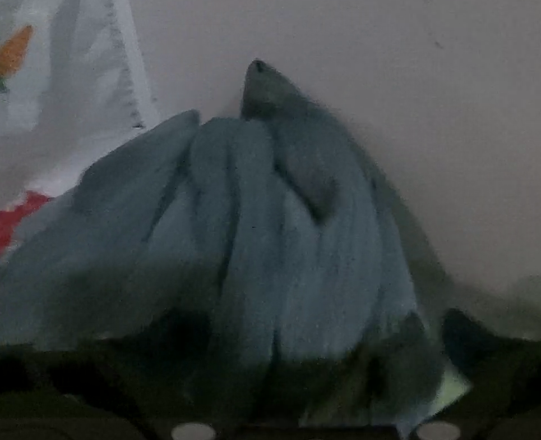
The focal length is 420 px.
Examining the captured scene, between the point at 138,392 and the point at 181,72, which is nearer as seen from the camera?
the point at 138,392

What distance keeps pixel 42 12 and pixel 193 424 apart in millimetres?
366

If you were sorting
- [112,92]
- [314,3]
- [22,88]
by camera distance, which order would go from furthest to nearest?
1. [112,92]
2. [22,88]
3. [314,3]

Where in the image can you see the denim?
(287, 236)

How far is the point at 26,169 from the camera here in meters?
0.342

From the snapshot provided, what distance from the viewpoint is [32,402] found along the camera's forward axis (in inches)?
2.40

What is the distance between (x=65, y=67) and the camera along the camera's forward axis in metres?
0.329

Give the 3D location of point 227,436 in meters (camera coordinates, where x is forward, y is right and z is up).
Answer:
(0.057, -0.007, -0.032)

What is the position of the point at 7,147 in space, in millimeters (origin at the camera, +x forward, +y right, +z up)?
(323, -243, 63)

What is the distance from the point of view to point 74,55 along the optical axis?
0.330 meters

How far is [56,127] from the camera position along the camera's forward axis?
348mm

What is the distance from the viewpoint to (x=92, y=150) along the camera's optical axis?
1.230ft

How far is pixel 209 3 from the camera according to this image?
0.257 metres

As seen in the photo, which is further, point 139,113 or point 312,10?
point 139,113

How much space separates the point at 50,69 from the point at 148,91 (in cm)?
10.1

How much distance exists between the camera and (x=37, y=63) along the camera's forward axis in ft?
1.018

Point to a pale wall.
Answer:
(395,17)

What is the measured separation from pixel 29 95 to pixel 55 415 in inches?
13.65
